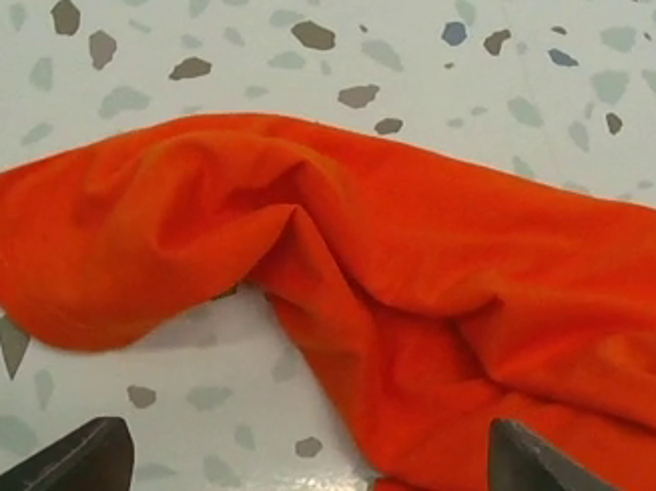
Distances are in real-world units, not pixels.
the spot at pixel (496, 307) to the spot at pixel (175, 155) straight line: 13 cm
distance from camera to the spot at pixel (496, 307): 29 cm
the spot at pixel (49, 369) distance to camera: 29 cm
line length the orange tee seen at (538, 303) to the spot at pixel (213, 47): 19 cm
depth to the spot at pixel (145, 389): 29 cm
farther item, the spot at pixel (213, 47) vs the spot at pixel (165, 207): the spot at pixel (213, 47)
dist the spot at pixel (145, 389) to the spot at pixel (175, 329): 3 cm
